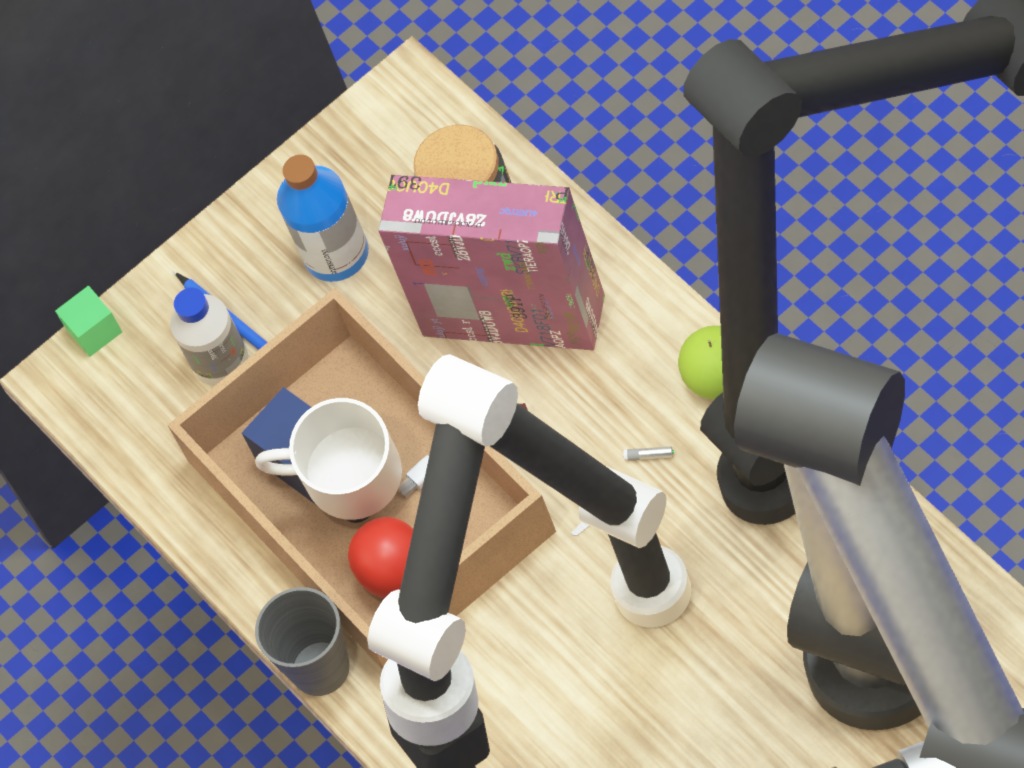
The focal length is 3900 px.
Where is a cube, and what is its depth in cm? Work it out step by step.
Position in the image: (89, 321)
Opposite edges: (72, 299), (106, 344)
Size in the image = √((106 - 72)² + (344 - 299)²) = 56 px
Actual size ≈ 5.4 cm
Distance = focal length · actual size / size in the image = 3900 · 5.4 / 56 = 376.1 cm
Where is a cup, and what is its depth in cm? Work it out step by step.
Position in the image: (304, 640)
Opposite edges: (270, 599), (346, 676)
Size in the image = √((346 - 270)² + (676 - 599)²) = 108 px
Actual size ≈ 9.9 cm
Distance = focal length · actual size / size in the image = 3900 · 9.9 / 108 = 357.5 cm
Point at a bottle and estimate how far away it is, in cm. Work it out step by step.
Position in the image: (206, 335)
Opposite edges: (180, 347), (231, 319)
Size in the image = √((231 - 180)² + (347 - 319)²) = 58 px
Actual size ≈ 5.4 cm
Distance = focal length · actual size / size in the image = 3900 · 5.4 / 58 = 363.1 cm
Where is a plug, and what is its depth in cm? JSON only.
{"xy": [414, 478], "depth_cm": 354.5}
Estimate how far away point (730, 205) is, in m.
3.09
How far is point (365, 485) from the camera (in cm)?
342.2
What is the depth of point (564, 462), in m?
3.10
